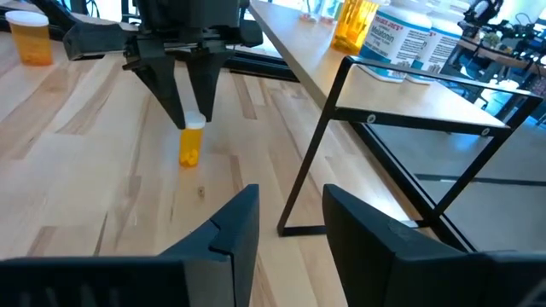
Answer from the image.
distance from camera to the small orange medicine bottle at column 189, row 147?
It's about 30.3 cm away.

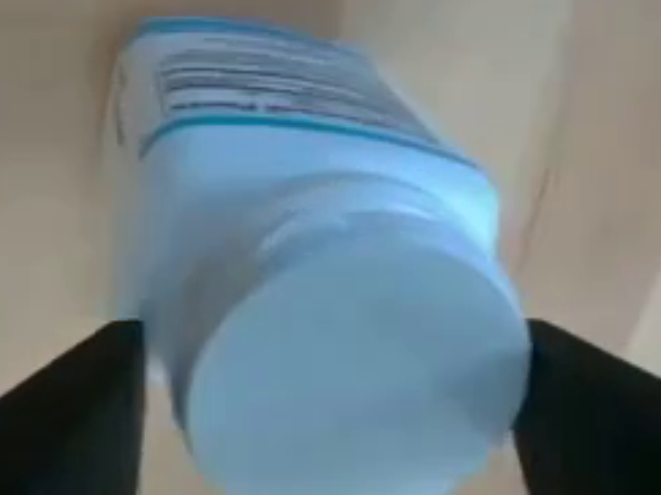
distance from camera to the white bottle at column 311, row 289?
It's about 8.9 cm away.

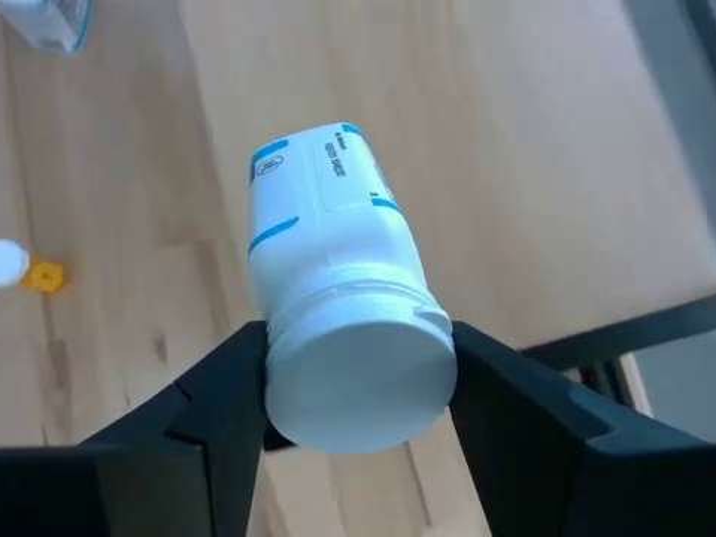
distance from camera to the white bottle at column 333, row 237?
It's about 10.5 cm away.

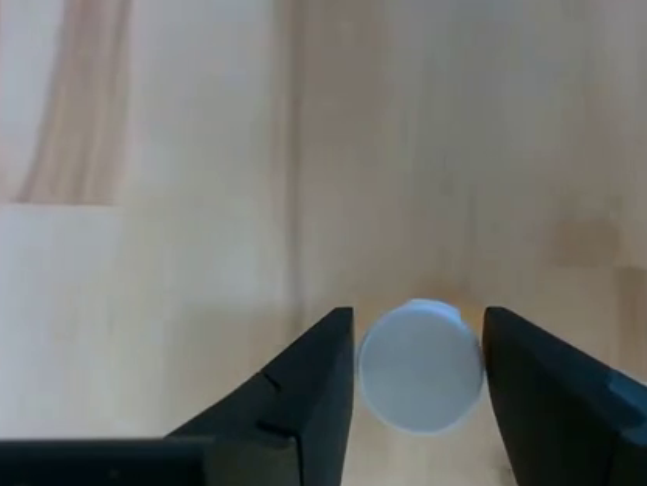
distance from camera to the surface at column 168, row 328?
It's about 16.3 cm away.

